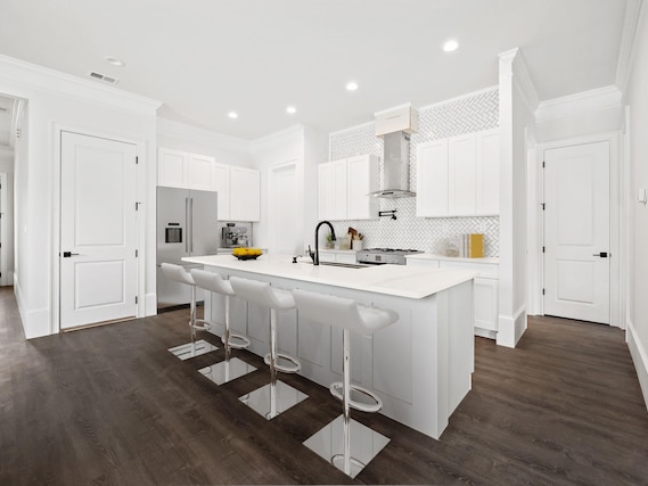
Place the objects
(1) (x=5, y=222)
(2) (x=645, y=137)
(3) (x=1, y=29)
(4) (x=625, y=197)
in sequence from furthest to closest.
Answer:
1. (1) (x=5, y=222)
2. (4) (x=625, y=197)
3. (3) (x=1, y=29)
4. (2) (x=645, y=137)

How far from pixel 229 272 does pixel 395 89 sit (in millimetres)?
2960

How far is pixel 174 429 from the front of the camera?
75.5 inches

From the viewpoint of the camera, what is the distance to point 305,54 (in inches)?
128

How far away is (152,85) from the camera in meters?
3.94

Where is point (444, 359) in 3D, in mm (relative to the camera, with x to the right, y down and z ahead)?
(694, 665, 1844)

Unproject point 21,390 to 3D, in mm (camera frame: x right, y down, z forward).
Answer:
(-2204, 1078, 2398)

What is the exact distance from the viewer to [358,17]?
2.69 meters

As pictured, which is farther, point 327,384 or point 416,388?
point 327,384

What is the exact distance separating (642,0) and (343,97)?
283cm

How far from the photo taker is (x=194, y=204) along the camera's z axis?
5038mm

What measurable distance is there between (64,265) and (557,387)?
5039 mm

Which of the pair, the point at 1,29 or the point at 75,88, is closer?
the point at 1,29

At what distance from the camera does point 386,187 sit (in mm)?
4602

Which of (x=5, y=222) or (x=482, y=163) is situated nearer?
(x=482, y=163)

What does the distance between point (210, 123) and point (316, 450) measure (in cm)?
506

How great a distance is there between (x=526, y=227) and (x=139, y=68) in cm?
481

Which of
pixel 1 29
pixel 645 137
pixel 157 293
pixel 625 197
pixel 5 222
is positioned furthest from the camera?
pixel 5 222

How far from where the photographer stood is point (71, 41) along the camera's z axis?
3.05m

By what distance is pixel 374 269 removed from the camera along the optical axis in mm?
2453

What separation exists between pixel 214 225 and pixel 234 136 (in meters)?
1.88

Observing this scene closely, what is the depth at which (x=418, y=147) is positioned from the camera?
14.0 ft

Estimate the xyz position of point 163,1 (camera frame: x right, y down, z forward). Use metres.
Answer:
(-1.23, -1.86, 2.51)
